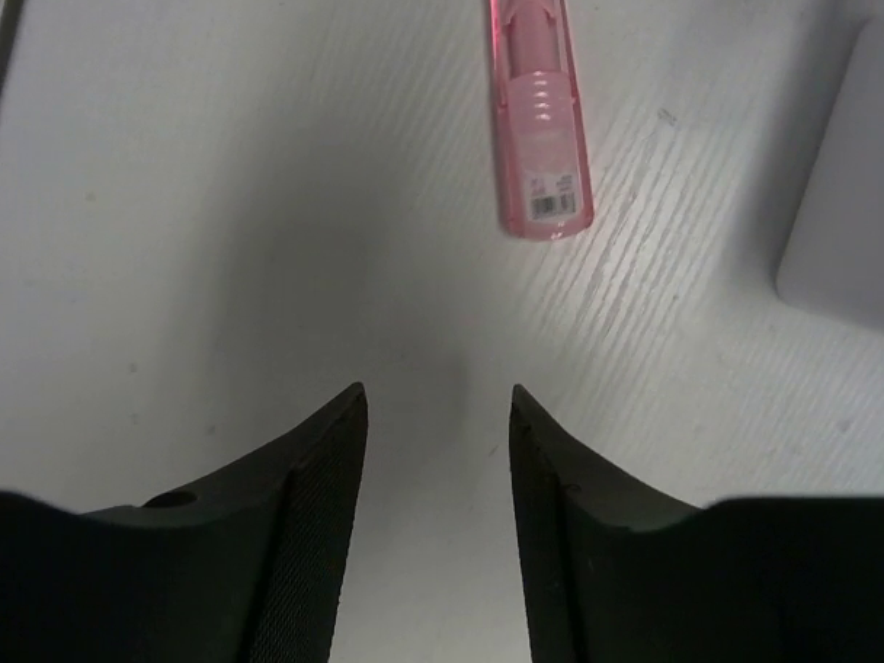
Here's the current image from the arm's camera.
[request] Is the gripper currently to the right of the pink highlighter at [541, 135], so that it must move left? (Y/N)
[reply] N
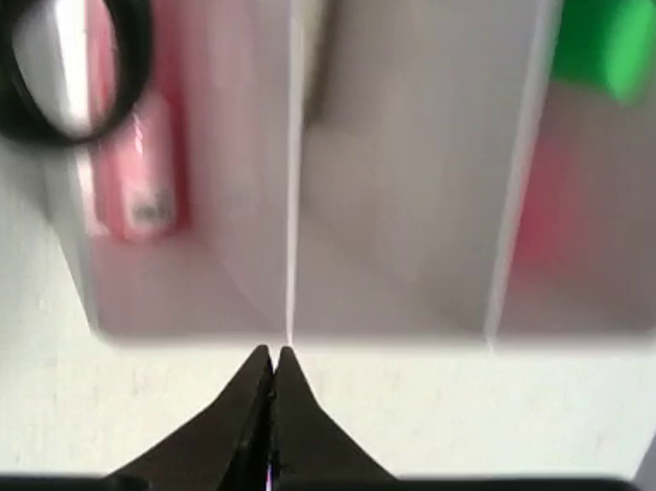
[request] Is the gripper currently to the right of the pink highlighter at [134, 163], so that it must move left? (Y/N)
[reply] Y
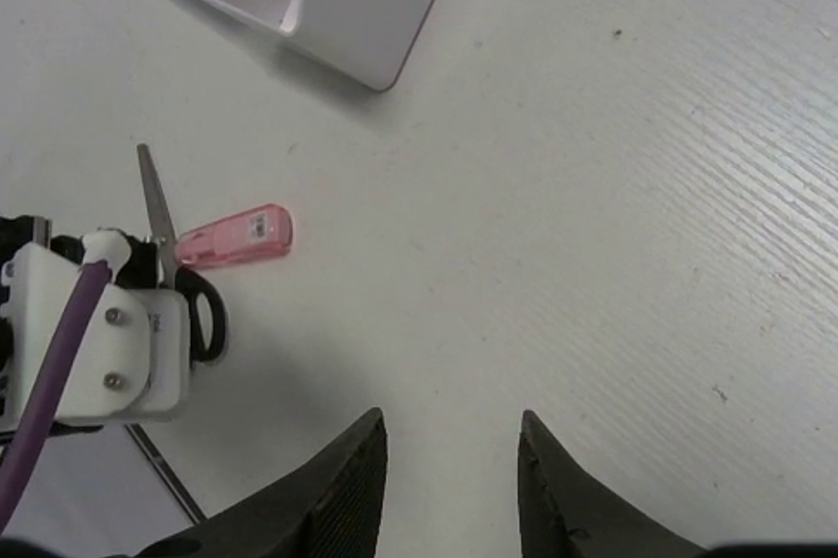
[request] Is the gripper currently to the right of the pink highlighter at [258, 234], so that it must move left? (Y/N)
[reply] Y
